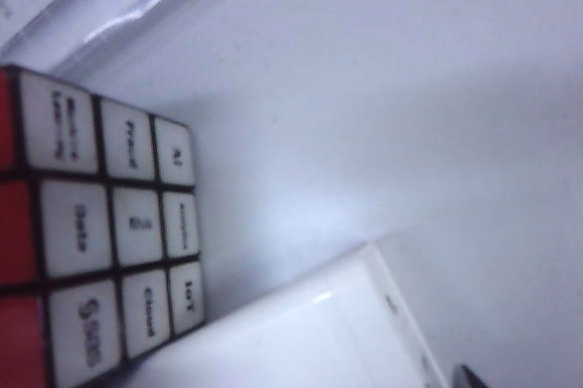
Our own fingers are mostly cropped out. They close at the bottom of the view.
**Question:** To aim straight at the cube, how far up or down in the gripper's frame should the gripper travel? [cm] Answer in a sentence.
**Answer:** In the gripper's frame, the cube sits relative to its pointing line, up or down, at 3cm up.

**Question:** What direction, left or right, puts the gripper in line with the cube? Answer in a sentence.
**Answer:** With respect to the fingers, the cube is located on the left.

